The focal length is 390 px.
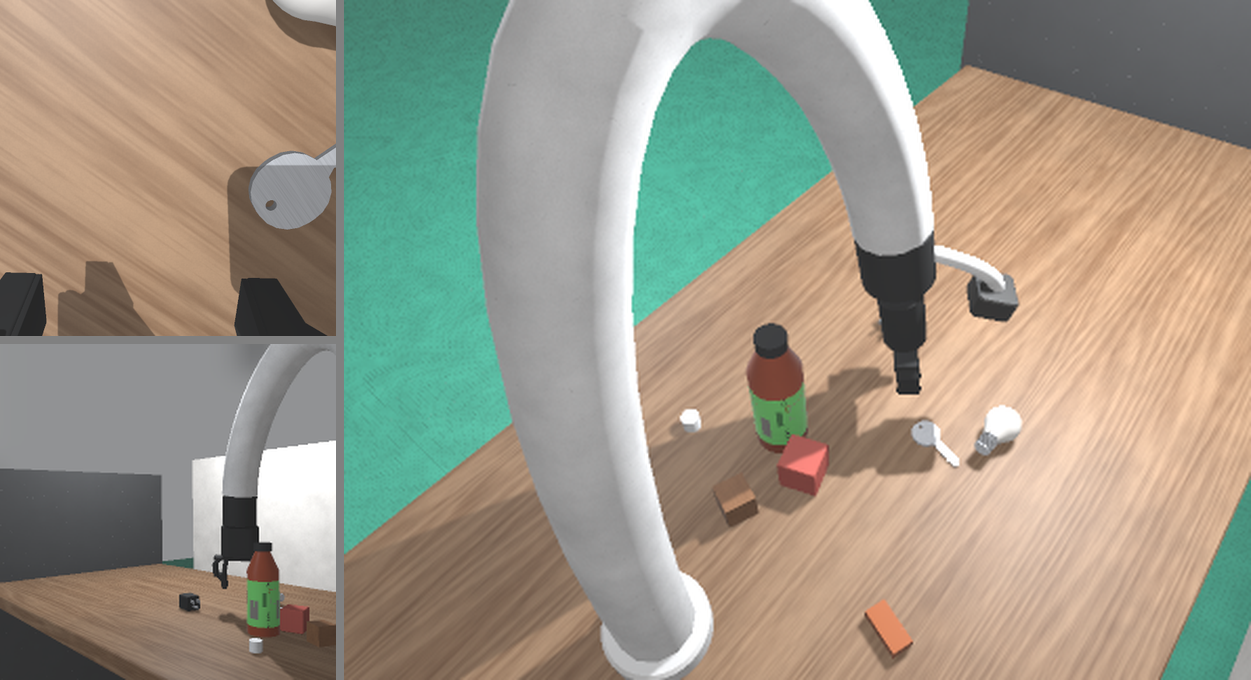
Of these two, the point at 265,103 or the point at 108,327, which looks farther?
the point at 108,327

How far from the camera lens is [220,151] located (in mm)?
140

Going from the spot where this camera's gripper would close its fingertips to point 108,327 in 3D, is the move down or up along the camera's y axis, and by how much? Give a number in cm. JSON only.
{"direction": "down", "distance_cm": 3.0}

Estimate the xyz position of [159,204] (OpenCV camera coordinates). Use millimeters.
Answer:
(-3, 14, 145)

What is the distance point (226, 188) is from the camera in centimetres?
14.4

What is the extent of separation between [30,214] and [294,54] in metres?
0.109

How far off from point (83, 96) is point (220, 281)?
0.088 meters

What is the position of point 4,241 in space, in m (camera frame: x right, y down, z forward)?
(-0.063, 0.028, 0.147)

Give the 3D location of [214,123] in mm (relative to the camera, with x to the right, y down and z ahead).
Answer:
(16, -16, 137)

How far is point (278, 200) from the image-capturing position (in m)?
0.141

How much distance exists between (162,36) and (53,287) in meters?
0.103

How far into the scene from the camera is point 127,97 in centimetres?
13.4

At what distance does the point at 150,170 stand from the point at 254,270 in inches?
2.24

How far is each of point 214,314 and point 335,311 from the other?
0.048m

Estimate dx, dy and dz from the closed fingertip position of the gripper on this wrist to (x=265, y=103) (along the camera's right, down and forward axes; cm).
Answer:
(4.1, -5.7, 3.3)

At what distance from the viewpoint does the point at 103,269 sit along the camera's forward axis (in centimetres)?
15.1

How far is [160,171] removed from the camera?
0.141 meters

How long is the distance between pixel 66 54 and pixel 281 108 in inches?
2.98

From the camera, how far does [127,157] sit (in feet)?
0.458

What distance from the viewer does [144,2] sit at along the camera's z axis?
12.6 centimetres

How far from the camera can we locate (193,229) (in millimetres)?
148
